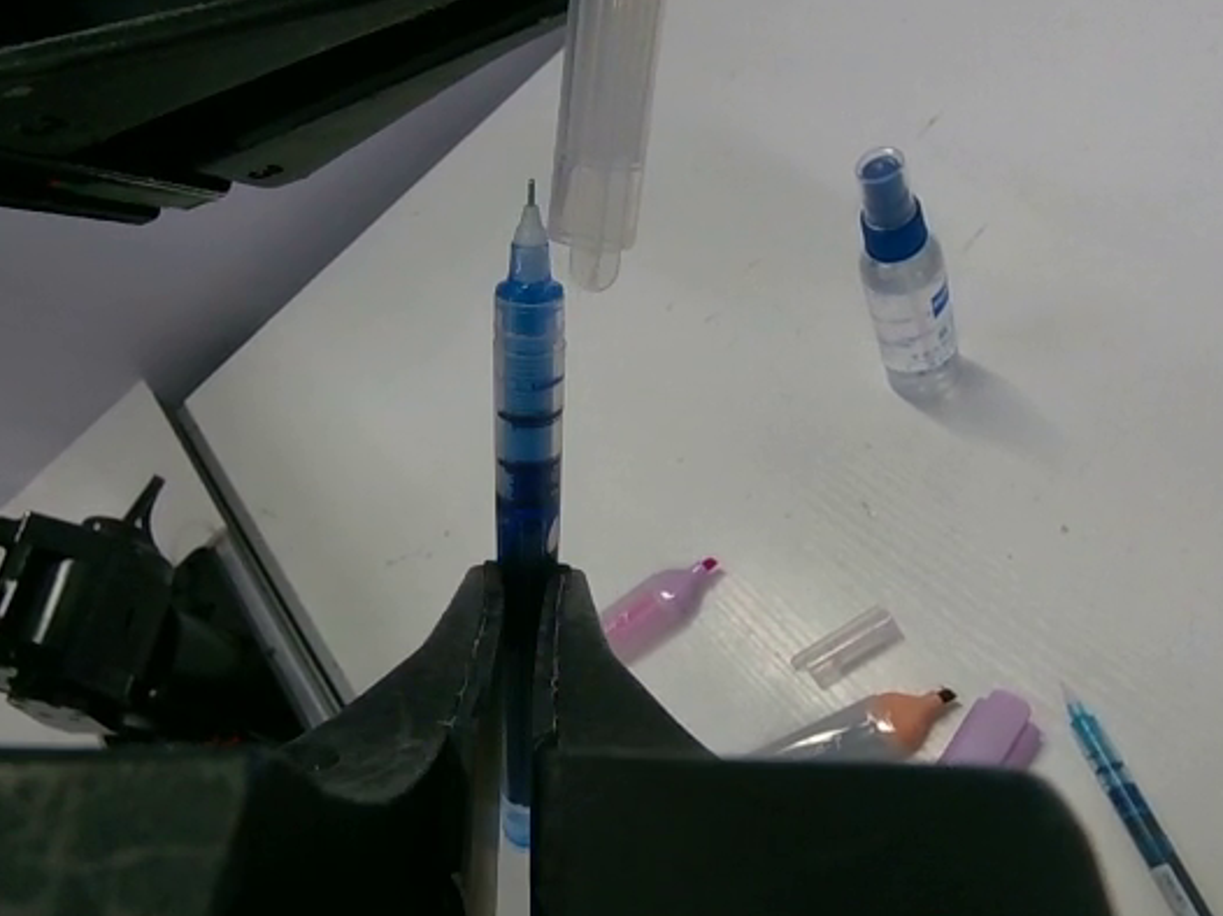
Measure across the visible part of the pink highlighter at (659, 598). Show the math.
Physical size ≈ 2.7 cm
Edge pixels: (645, 579), (681, 628)
Size in the image = sqrt((681 - 645)^2 + (628 - 579)^2) = 61 px
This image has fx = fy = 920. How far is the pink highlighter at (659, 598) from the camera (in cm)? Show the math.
Distance = focal length * physical size / size in the image = 920 * 2.7 / 61 = 40.7 cm
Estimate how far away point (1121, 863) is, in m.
0.298
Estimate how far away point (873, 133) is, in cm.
50.6
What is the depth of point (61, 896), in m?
0.031
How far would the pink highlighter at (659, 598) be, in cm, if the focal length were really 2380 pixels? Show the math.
Distance = focal length * physical size / size in the image = 2380 * 2.7 / 61 = 105.3 cm
